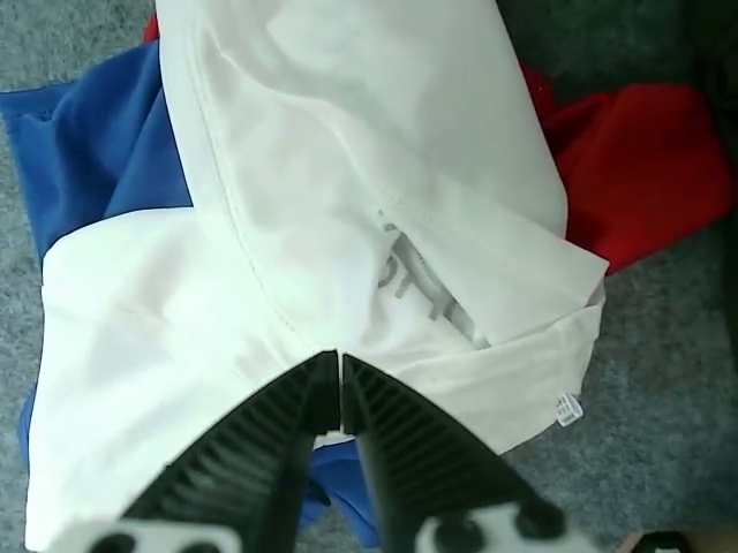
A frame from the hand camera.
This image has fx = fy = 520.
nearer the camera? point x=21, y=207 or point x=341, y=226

point x=341, y=226

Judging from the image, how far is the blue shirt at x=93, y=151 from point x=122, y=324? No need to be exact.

about 7 centimetres

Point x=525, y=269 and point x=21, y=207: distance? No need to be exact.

about 24 centimetres

